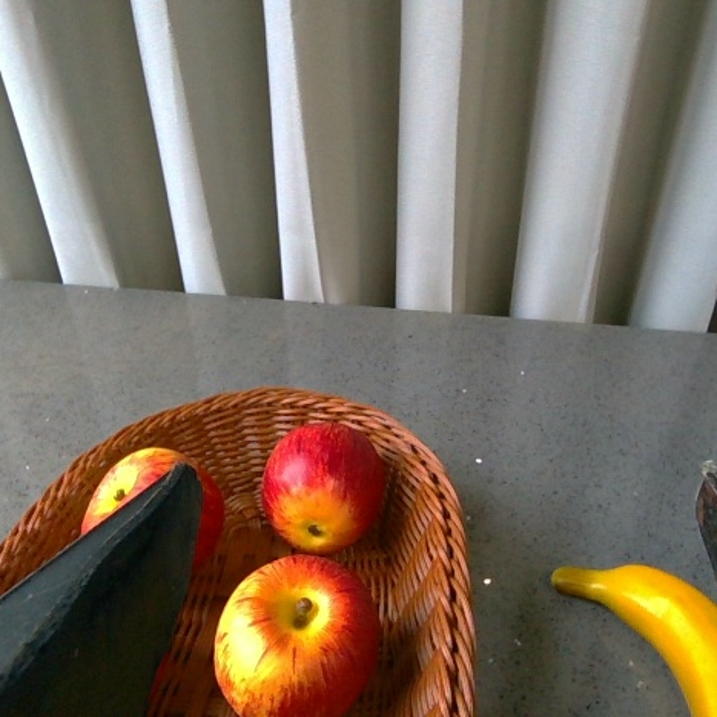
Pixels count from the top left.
<question>Need to align with the banana located at (673, 633): what's my horizontal and vertical correction in millimeters?</question>
<answer>right 142mm, down 217mm</answer>
<question>Need to align with the wicker basket located at (442, 564): what's my horizontal and vertical correction in millimeters?</question>
<answer>right 18mm, down 166mm</answer>
<question>how far forward along the tool axis is the banana located at (673, 633) relative to the finger tips
Answer in millimeters.</question>
<answer>127mm</answer>
